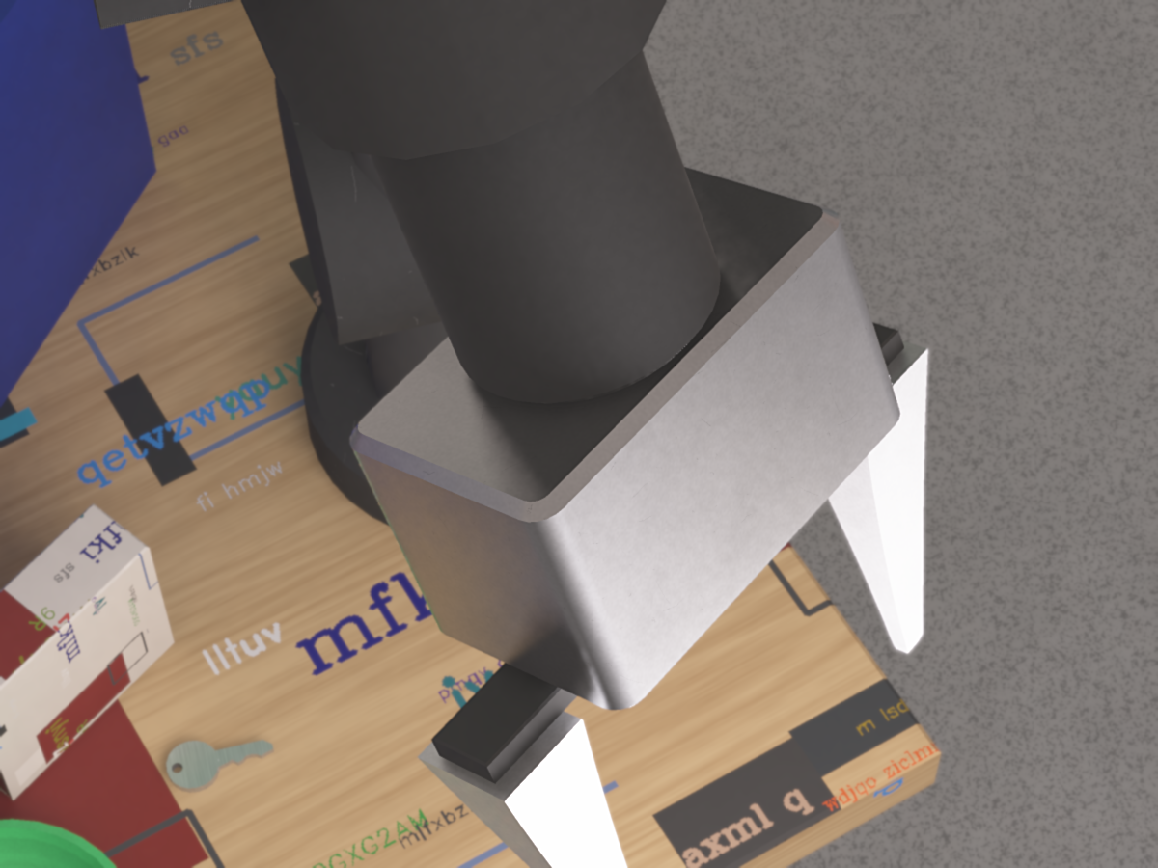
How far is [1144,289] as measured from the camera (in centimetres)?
193.8

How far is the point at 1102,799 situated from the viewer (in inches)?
69.18

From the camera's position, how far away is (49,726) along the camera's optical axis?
1.060 metres

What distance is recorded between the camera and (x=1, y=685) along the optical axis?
1.013 meters

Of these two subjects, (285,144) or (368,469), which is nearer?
(368,469)

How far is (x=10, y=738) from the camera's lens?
104.0 cm

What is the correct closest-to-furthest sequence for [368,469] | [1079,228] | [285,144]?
[368,469] → [285,144] → [1079,228]

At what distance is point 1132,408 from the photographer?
189.3 centimetres

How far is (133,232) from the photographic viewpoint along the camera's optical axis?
119.7 cm

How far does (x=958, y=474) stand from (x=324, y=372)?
817 millimetres

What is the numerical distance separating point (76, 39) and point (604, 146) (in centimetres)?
60.3

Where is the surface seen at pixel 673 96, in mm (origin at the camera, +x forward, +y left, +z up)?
(2018, -63, 225)

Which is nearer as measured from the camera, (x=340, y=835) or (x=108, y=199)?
(x=340, y=835)

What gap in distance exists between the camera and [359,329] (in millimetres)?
1007

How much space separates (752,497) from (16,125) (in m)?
0.557

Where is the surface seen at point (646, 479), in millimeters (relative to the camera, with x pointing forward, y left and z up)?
(562, -12, -9)

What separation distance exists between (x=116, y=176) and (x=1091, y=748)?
81.8cm
